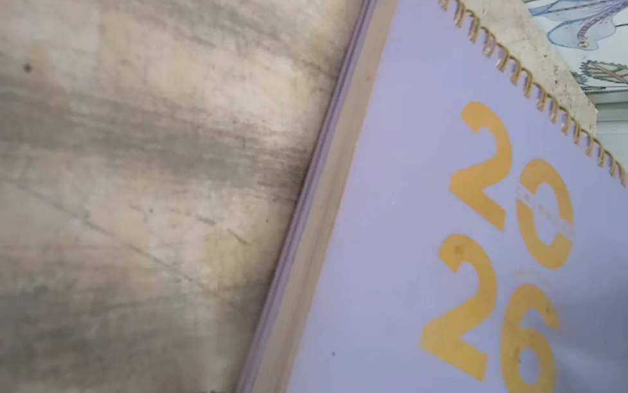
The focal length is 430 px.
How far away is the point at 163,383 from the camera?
0.09 meters

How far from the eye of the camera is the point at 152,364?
84mm

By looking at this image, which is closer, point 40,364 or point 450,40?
point 40,364

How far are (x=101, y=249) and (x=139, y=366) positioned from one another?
24 mm

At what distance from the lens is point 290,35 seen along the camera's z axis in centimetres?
11.6

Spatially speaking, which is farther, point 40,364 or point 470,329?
point 470,329

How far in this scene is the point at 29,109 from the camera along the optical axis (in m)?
0.06

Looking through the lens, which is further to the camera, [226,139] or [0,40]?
[226,139]

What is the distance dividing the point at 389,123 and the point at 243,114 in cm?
4.3

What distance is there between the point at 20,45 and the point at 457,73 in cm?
12.8

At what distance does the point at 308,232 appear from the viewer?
0.11m

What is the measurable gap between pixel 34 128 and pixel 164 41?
32 millimetres

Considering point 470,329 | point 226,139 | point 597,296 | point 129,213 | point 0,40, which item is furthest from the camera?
point 597,296

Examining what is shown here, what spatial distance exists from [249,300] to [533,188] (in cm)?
11.5

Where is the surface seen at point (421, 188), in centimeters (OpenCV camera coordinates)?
(2.8, -0.2, 13.2)

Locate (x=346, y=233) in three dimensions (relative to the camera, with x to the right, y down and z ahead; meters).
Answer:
(0.007, 0.008, 0.111)

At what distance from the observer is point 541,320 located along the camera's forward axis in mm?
170

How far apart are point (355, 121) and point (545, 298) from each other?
99mm

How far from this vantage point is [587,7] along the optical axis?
388mm

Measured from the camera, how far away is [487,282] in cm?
15.0

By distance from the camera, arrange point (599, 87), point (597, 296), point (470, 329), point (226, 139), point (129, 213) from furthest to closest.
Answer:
point (599, 87) → point (597, 296) → point (470, 329) → point (226, 139) → point (129, 213)

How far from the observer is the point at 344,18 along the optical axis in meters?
0.14

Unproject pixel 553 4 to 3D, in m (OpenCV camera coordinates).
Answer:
(0.179, -0.142, 0.386)
